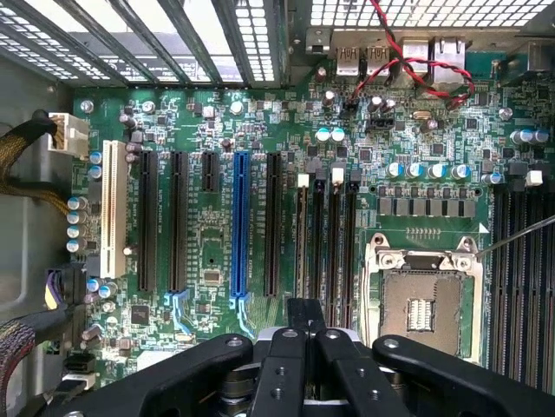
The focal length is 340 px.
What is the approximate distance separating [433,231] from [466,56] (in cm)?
10.7

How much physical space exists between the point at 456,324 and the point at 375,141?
127mm

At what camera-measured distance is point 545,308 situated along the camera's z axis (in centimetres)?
21.1

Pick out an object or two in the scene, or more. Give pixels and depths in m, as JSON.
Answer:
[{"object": "motherboard", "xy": [208, 235], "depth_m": 0.223}]

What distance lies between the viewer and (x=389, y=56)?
203 mm

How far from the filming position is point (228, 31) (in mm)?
149

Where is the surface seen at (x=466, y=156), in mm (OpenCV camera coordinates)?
(121, -35, 215)

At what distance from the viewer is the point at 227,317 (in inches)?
8.78

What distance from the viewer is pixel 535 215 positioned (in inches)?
8.29

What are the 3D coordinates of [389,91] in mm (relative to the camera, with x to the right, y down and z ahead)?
(72, -77, 216)

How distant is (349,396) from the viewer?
0.076m

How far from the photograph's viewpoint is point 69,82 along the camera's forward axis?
0.217 m

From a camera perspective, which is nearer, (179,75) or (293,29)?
(293,29)

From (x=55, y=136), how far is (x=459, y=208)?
0.246m

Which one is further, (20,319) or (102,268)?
(102,268)

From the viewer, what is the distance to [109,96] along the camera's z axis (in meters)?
0.225

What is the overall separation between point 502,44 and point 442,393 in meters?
0.197

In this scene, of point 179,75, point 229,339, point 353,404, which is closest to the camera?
point 353,404
